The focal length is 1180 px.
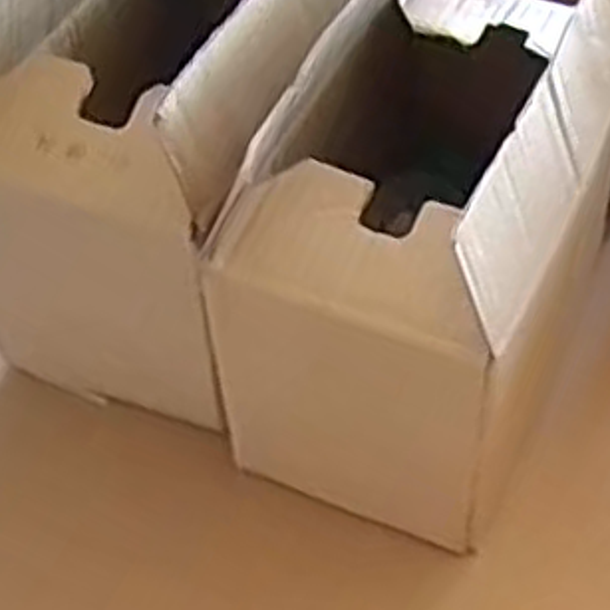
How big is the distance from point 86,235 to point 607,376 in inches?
11.18

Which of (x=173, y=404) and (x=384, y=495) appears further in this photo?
(x=173, y=404)

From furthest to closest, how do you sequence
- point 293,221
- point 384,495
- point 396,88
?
point 396,88 > point 384,495 > point 293,221

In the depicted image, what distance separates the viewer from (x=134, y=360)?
24.86 inches

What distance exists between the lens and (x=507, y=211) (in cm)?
45.3

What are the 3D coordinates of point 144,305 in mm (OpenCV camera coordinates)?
(-80, -1, 608)

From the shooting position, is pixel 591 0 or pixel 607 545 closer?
pixel 591 0

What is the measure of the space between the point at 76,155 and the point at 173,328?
115mm

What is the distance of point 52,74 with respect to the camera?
53.5 centimetres

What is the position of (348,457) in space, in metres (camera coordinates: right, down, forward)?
(0.021, 0.070, 0.552)

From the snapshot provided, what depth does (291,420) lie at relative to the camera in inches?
21.79

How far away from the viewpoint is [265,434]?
574 mm

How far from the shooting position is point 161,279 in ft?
1.939

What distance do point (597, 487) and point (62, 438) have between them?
276mm

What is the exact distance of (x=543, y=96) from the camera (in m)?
0.470

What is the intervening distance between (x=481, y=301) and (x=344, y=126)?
197 millimetres

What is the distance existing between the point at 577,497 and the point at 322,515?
0.128 metres

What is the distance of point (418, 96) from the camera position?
0.629m

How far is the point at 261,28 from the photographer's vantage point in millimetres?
515

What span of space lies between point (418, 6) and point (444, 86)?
0.232 ft

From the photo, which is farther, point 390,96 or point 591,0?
point 390,96

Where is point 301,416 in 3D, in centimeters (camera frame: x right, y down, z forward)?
(-0.1, 5.0, 54.7)

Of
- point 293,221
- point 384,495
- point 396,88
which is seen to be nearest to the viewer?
point 293,221
